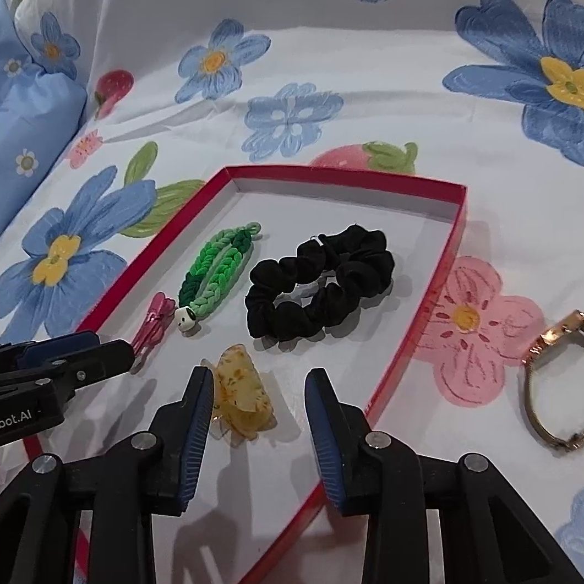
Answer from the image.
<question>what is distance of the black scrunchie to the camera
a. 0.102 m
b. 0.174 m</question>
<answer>b. 0.174 m</answer>
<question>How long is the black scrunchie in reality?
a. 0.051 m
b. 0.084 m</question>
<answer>b. 0.084 m</answer>
